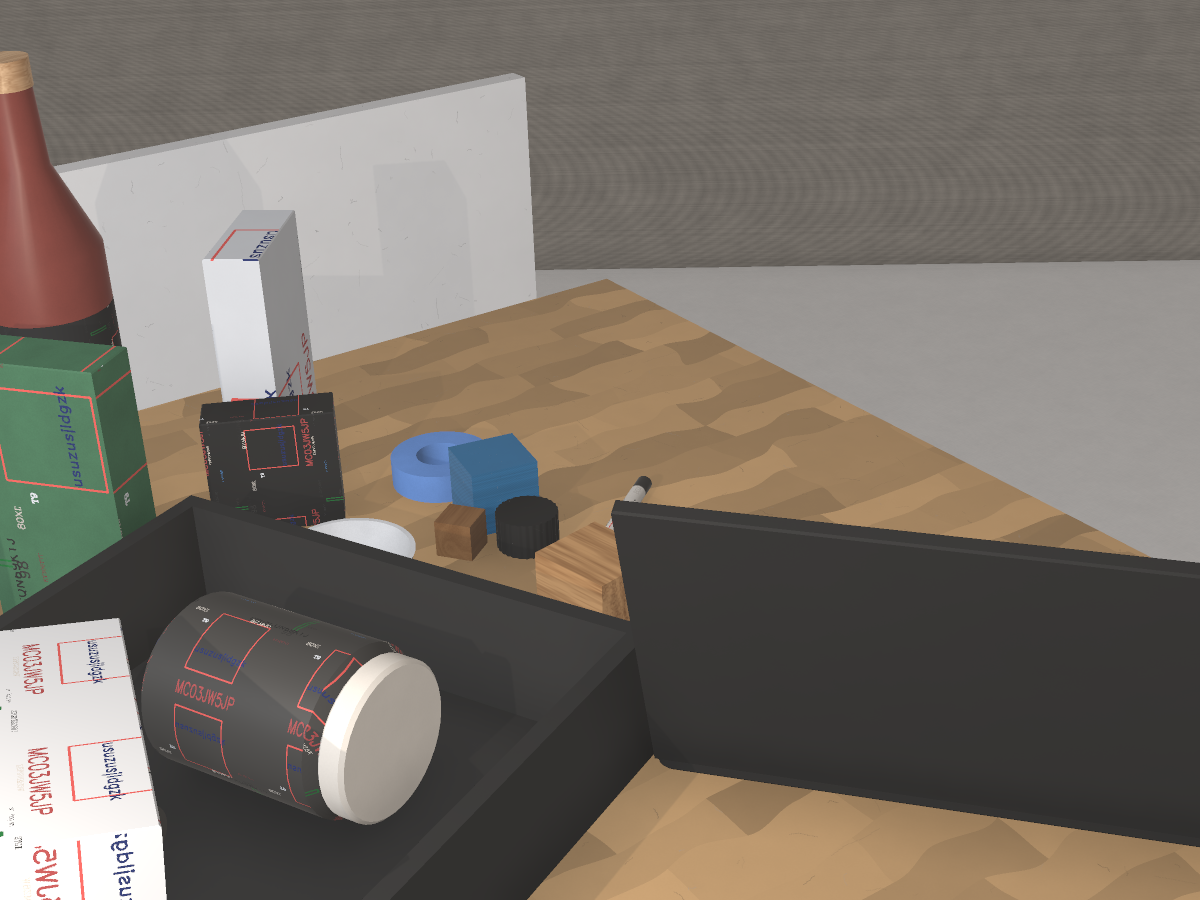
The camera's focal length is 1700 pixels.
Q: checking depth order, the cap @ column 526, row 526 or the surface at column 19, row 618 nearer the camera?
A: The surface at column 19, row 618
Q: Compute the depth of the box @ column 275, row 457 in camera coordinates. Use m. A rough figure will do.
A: ~1.06 m
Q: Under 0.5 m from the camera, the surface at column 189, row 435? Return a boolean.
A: False
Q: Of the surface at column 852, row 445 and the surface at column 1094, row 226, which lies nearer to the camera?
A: The surface at column 852, row 445
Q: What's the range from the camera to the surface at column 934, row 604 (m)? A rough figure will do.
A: ~0.71 m
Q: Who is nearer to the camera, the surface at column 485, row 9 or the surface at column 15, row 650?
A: The surface at column 15, row 650
